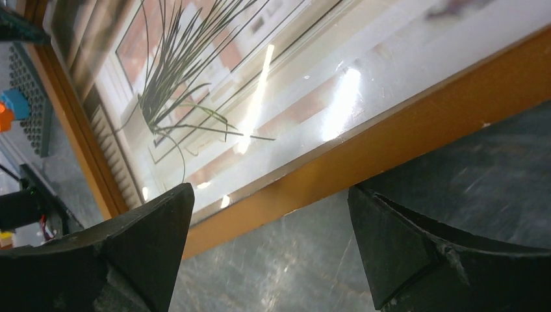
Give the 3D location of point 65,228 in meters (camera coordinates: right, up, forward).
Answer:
(-0.344, -0.118, 0.460)

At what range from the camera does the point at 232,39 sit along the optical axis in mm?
174

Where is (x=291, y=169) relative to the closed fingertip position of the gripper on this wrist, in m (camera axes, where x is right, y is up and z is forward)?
(0.012, 0.009, 0.018)

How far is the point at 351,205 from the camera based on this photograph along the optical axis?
0.145 meters

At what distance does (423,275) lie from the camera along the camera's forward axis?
7.6 centimetres

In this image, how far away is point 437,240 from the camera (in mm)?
74

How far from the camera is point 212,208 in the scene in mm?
218

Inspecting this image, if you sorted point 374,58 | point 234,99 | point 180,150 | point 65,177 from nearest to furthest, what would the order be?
1. point 374,58
2. point 234,99
3. point 180,150
4. point 65,177

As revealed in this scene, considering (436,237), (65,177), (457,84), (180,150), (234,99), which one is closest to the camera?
(436,237)

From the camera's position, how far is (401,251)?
0.089 metres

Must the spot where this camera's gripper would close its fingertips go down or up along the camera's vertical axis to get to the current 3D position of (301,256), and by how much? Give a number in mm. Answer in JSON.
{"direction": "down", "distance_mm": 48}

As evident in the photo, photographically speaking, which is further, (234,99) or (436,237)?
(234,99)

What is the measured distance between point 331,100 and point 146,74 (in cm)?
17.0

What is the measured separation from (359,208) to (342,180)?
0.051 feet

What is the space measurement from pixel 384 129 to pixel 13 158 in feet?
2.451

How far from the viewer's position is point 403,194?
0.449 feet

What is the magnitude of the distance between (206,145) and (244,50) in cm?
7.5

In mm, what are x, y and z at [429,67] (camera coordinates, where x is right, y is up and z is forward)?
(65, 37, 116)

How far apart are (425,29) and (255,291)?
0.201 metres

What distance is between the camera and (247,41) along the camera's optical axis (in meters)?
0.167

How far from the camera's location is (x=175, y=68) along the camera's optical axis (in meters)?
0.213

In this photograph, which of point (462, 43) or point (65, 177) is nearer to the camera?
point (462, 43)

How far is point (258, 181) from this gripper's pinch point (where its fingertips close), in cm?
3.7

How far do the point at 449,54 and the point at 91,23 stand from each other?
0.307m

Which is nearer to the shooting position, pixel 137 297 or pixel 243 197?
pixel 137 297

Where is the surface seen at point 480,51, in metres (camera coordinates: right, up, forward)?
(0.078, 0.040, 0.105)

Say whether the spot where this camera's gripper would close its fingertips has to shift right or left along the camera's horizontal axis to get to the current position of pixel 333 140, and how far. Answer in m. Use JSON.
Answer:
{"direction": "right", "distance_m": 0.033}
